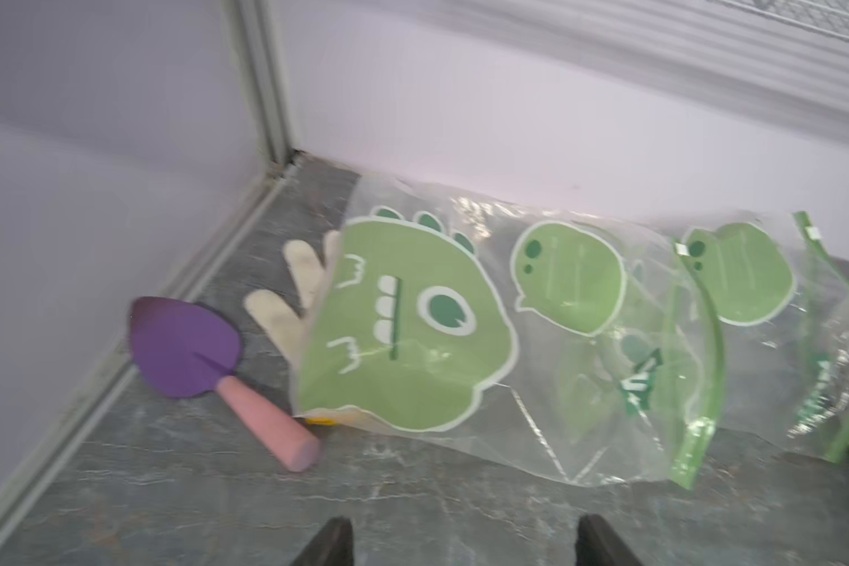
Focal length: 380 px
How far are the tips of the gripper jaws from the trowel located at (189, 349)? 0.323 metres.
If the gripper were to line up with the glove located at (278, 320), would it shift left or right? Left.
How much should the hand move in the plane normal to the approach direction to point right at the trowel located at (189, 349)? 0.228 metres left; 0.075 metres down.
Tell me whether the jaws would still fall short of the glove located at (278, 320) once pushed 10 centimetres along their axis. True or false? True.
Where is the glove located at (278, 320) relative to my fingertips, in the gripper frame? 0.167 metres left; 0.068 metres down; 0.255 metres forward.
